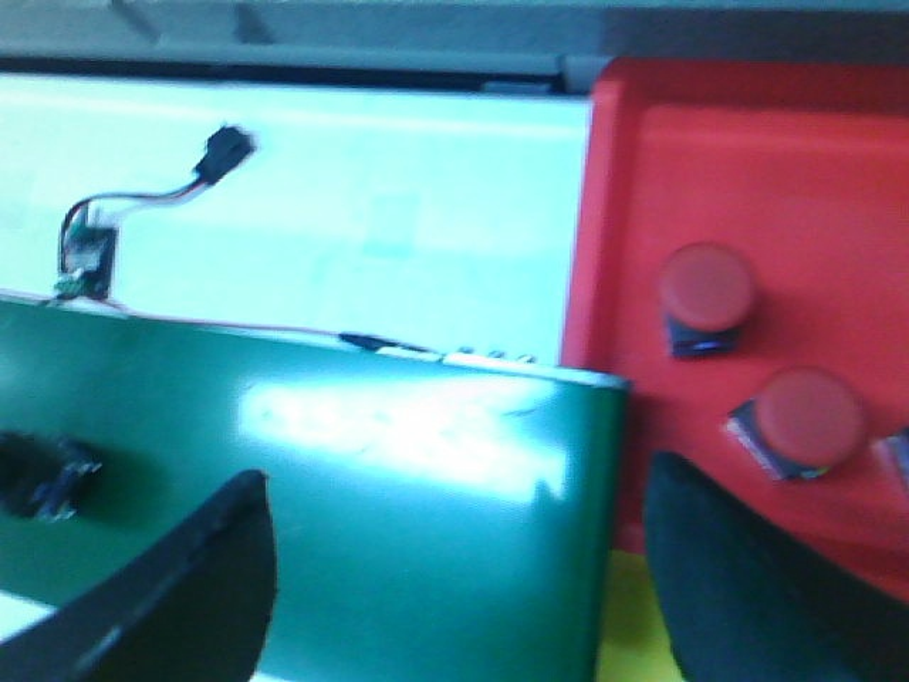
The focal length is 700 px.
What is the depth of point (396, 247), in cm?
40.3
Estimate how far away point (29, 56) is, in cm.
49.9
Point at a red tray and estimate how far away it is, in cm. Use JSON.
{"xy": [777, 162], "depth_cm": 36.3}
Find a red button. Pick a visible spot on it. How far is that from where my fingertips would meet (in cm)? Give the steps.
Where the fingertips would meet: at (468, 516), depth ~ 11.7 cm
Red button: at (708, 290), depth ~ 28.2 cm
Ahead = object depth - fingertip depth = 28.2 - 11.7 = 16.5 cm
Right of the fingertips ~ 10.1 cm
Down from the fingertips ~ -4.6 cm
Distance = sqrt(ahead**2 + right**2 + down**2) = sqrt(16.5**2 + 10.1**2 + (-4.6)**2) = 19.9 cm
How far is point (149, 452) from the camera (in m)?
0.333
